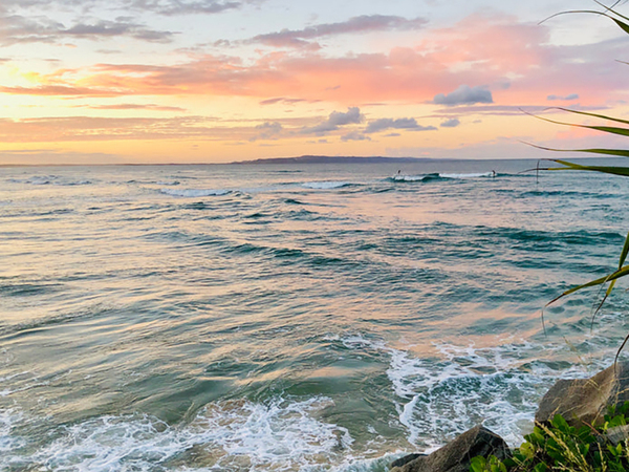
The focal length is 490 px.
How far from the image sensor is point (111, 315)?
376 inches

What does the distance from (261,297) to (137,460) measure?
253 inches

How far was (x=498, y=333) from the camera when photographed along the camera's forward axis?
8855 millimetres

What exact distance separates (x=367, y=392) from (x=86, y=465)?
133 inches

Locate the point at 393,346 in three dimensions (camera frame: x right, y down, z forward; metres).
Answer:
(1.30, 1.82, 8.10)

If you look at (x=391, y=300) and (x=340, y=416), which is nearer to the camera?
(x=340, y=416)

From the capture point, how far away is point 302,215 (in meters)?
28.9

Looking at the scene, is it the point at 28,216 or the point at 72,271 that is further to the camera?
the point at 28,216

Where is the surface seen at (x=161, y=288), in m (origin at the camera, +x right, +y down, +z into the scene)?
(-3.68, 1.28, 11.74)

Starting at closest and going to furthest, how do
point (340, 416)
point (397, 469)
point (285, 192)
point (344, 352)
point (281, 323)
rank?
1. point (397, 469)
2. point (340, 416)
3. point (344, 352)
4. point (281, 323)
5. point (285, 192)

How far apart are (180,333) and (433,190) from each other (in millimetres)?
41397

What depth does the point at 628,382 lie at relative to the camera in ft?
13.9

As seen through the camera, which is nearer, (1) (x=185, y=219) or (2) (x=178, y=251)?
(2) (x=178, y=251)

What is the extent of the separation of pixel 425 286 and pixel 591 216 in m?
17.6

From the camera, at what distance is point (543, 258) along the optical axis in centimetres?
1553

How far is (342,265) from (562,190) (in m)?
35.3

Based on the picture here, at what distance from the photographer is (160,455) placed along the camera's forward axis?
4960 millimetres

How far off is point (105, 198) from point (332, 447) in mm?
41003

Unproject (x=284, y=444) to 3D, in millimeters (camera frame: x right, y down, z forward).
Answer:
(-319, 2209, 5197)

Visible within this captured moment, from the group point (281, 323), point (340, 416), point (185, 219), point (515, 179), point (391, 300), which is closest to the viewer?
point (340, 416)

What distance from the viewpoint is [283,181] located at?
242 ft

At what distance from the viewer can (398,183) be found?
62.1 m

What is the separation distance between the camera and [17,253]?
16142 millimetres
